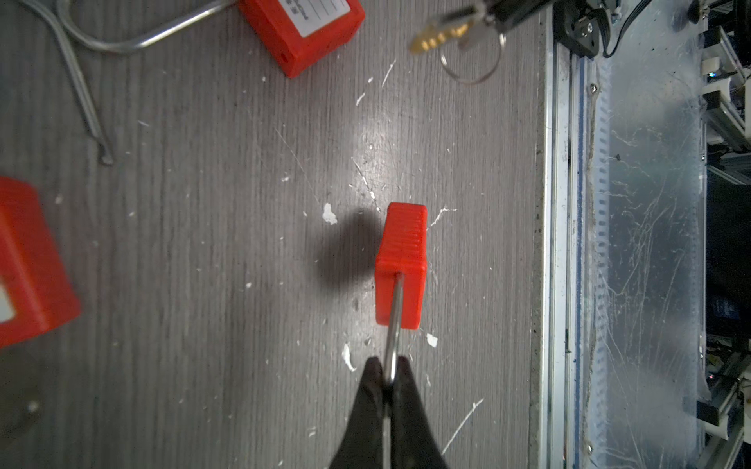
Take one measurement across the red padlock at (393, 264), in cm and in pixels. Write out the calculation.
True span ≈ 2.0 cm
Opposite edges: (375, 263), (426, 268)
Span in the image = √((426 - 375)² + (268 - 263)²) = 51 px
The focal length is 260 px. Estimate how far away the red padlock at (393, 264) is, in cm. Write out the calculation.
Depth = focal length · true span / span in the image = 260 · 2.0 / 51 = 10.2 cm
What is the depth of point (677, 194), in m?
0.434
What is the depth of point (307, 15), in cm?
11.6
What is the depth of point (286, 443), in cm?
13.0
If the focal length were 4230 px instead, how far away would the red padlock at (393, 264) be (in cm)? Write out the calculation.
Depth = focal length · true span / span in the image = 4230 · 2.0 / 51 = 165.9 cm
